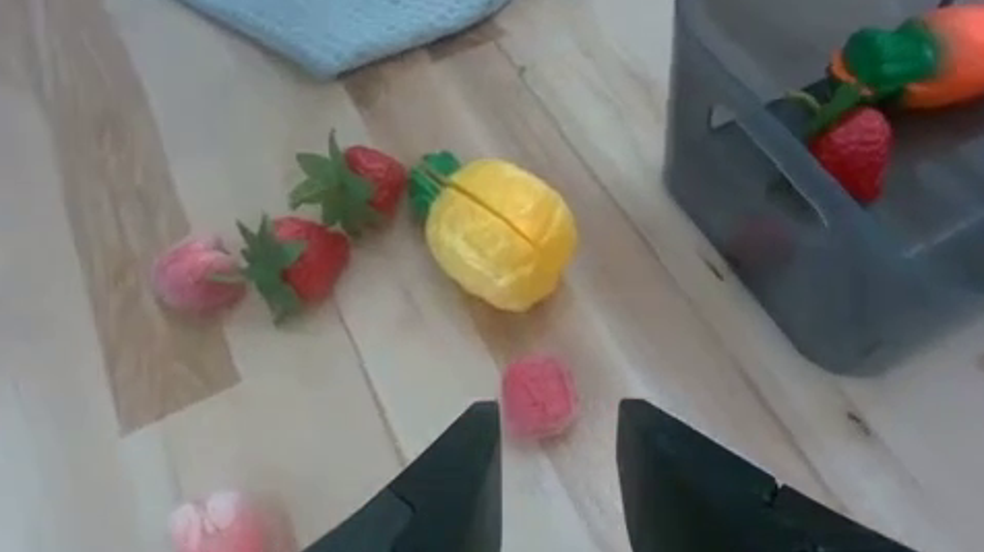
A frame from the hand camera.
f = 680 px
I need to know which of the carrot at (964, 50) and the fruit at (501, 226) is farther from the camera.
carrot
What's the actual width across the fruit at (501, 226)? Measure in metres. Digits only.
0.045
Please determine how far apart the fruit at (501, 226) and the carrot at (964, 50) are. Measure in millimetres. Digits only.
205
